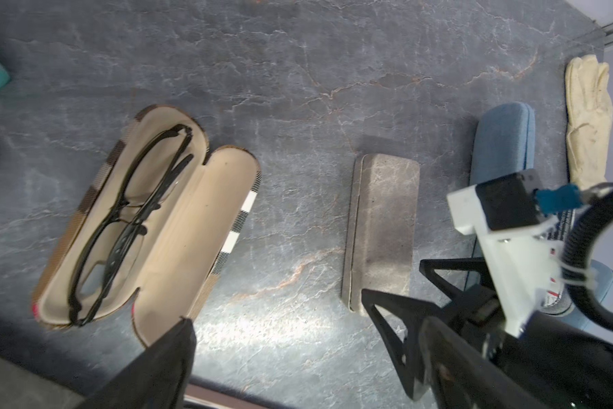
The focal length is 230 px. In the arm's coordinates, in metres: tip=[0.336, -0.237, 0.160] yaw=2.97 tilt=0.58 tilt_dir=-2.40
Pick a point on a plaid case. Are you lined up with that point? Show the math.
Plaid case: pixel (192, 227)
Going straight down, the gripper lands at: (249, 253)
Offset right in the picture ≈ -0.050 m
Offset up in the picture ≈ 0.028 m
Picture right, in the arm's axes = (cos(yaw), sin(yaw)) = (cos(2.97), sin(2.97)) = (-0.985, 0.171)
Picture up, in the arm's axes = (-sin(yaw), cos(yaw)) = (-0.171, -0.985)
Move = offset right · picture right + offset up · picture up = -0.050 · (-0.985, 0.171) + 0.028 · (-0.171, -0.985) = (0.044, -0.036) m
New position = tip + move = (0.336, -0.237) + (0.044, -0.036) = (0.380, -0.273) m
Distance to move = √(0.044² + (-0.036)²) = 0.057 m
Lined up (within 0.02 m)? 0.057 ≥ 0.02, so no
